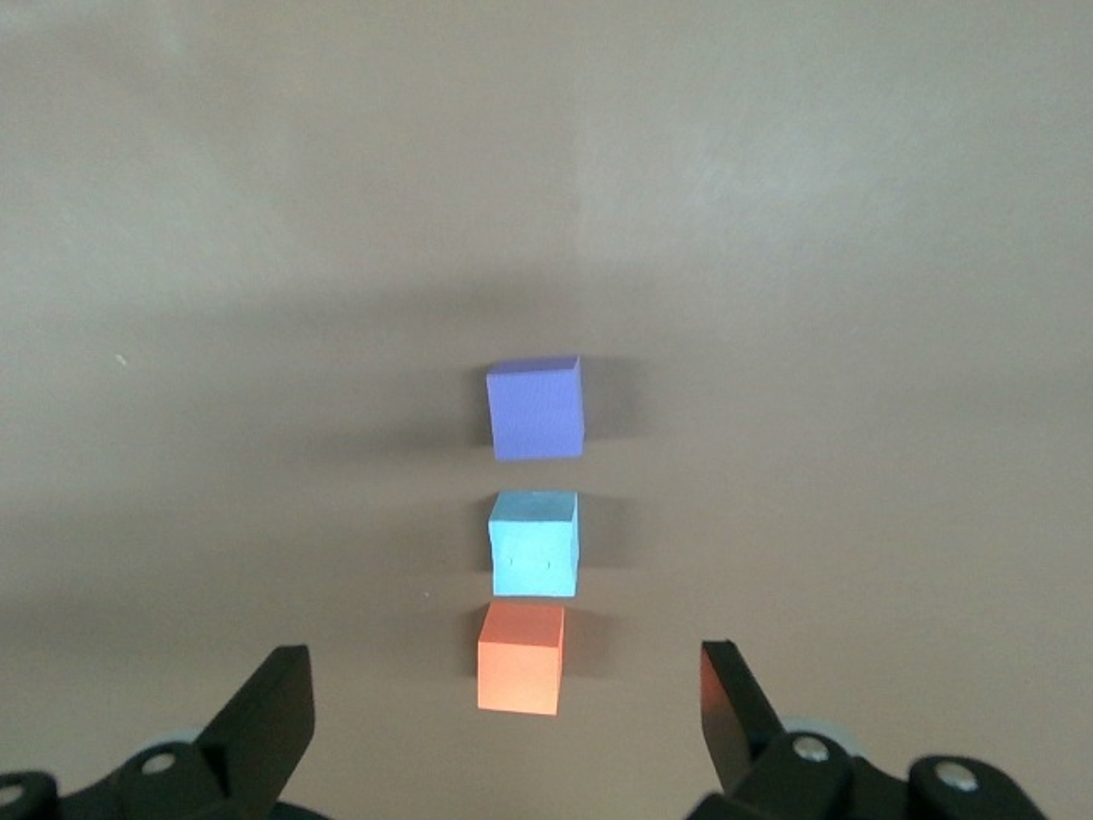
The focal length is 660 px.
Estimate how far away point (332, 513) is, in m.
0.546
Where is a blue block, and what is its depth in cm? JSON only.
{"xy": [533, 525], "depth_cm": 47.4}
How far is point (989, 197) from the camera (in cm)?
43.4
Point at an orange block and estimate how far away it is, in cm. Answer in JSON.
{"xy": [521, 636], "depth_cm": 51.1}
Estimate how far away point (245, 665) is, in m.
0.598
